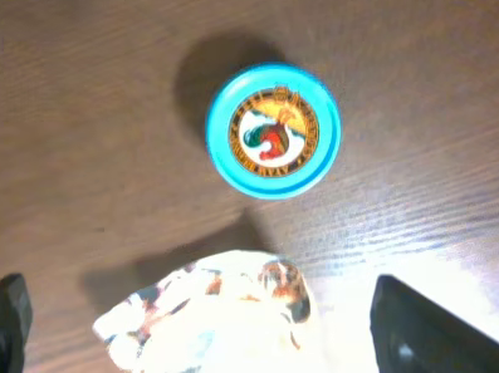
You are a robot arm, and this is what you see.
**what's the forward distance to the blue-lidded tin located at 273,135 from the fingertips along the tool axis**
13.4 cm

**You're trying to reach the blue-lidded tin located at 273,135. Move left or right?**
Right

